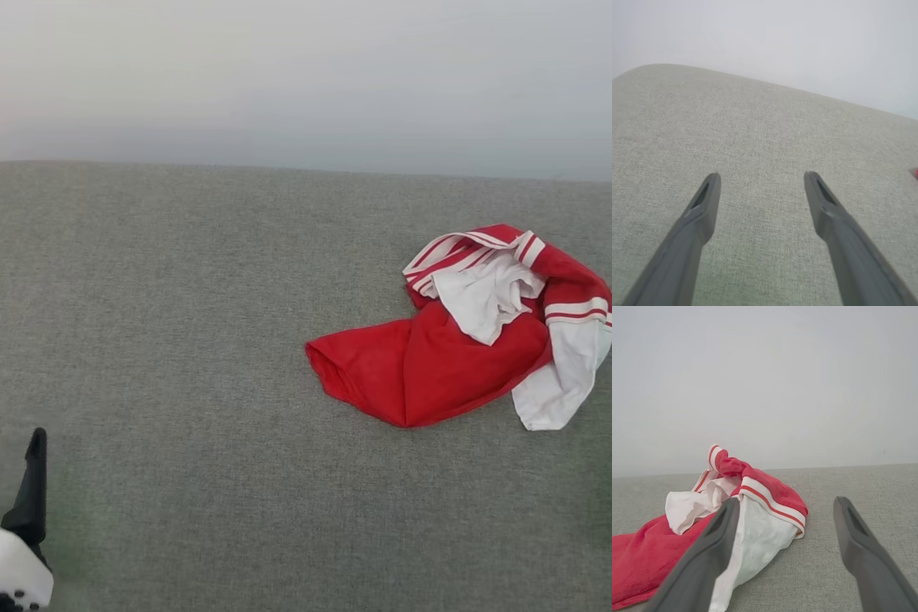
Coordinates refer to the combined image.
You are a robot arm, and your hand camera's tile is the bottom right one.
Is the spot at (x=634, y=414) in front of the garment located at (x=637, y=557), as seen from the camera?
no
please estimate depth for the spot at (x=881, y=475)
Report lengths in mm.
356 mm
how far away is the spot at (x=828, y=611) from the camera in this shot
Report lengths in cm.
18.7 cm
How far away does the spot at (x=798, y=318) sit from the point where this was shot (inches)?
17.8 in
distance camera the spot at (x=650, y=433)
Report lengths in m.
0.622 m
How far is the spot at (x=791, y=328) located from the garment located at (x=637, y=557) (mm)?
460 mm
